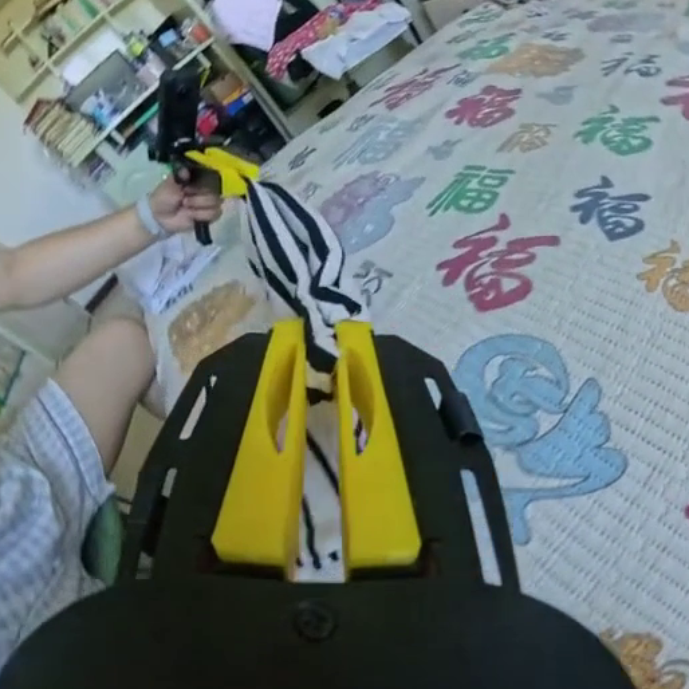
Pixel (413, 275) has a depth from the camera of 34.5 cm.
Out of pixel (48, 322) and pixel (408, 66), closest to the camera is pixel (408, 66).
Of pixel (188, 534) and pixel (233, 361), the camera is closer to pixel (188, 534).
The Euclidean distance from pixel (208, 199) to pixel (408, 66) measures 64.8 cm.
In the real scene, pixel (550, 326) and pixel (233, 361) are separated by 23.0 cm, point to point.
